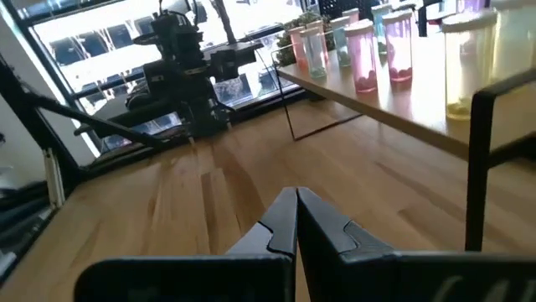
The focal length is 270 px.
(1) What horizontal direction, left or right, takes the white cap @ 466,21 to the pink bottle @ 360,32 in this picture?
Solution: Left.
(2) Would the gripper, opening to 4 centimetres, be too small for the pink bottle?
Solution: No.
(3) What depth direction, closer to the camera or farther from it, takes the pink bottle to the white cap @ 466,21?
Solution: Closer.
